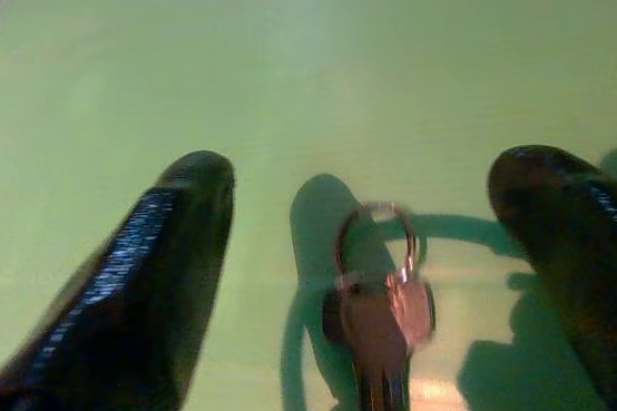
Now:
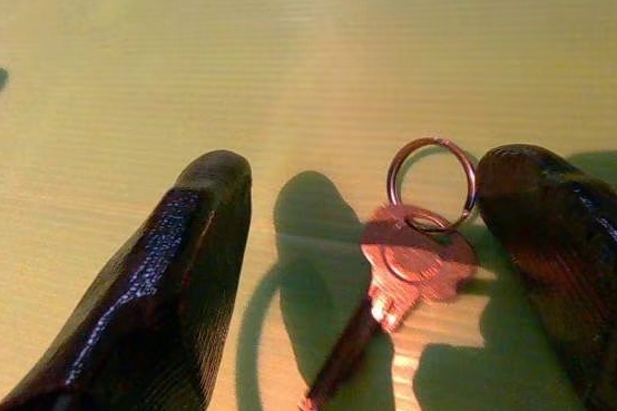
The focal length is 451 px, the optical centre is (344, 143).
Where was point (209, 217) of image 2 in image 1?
on the gripper
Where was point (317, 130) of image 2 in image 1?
hidden
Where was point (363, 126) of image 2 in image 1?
hidden
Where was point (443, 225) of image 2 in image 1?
moved
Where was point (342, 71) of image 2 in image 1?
hidden
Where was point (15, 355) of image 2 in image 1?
out of view
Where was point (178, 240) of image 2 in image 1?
on the gripper
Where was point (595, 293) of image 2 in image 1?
on the gripper
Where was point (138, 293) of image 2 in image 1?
on the gripper
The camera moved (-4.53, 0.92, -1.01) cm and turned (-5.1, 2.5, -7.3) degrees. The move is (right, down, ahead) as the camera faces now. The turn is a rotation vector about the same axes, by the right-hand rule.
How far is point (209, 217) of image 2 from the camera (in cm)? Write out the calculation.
In image 1: it moves with the camera, so can't triangulate
Depth by eye ≈ 7.1 cm
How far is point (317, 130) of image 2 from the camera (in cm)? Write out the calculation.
In image 1: hidden, so can't triangulate
Depth by eye ≈ 12.8 cm
